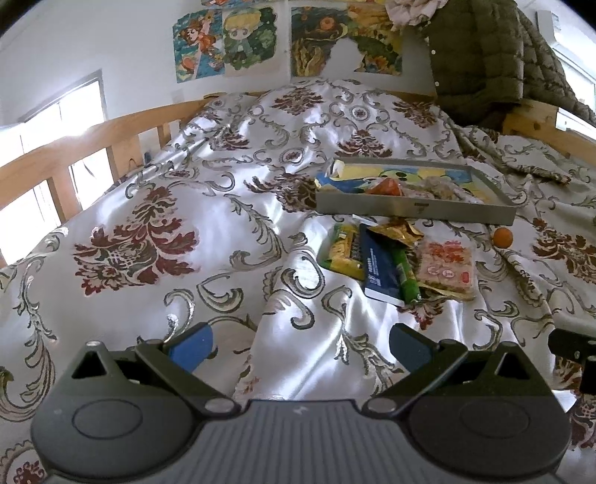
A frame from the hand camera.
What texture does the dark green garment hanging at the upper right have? A quilted, puffy texture.
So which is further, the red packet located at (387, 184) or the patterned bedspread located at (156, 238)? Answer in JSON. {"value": "red packet"}
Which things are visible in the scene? A bed with a cover, a shallow box, several packets, a small orange ball-like object, wall pictures, a quilted dark garment and a gripper are visible.
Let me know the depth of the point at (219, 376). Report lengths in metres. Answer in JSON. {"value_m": 0.187}
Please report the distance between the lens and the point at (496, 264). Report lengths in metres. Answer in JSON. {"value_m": 0.314}
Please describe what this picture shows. A robot gripper is positioned in front of a bed with a wooden frame, on which several packets and a shallow box of items rest on a patterned cover.
